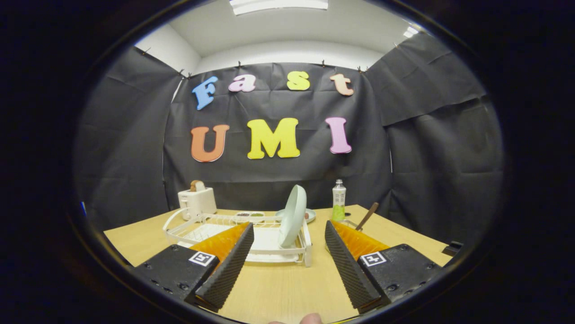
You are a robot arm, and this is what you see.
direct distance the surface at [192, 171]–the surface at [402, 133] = 153.0 cm
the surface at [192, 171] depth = 84.8 cm
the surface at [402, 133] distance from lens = 79.2 cm
